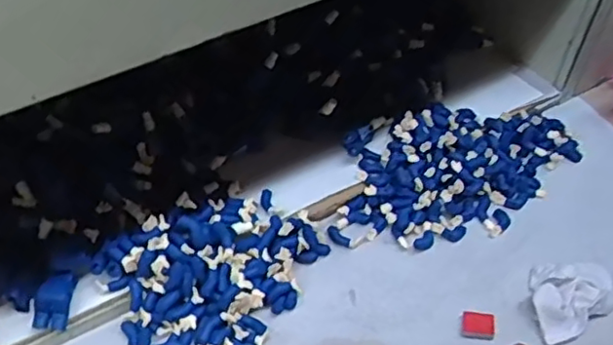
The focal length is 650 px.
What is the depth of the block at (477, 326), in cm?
47.1
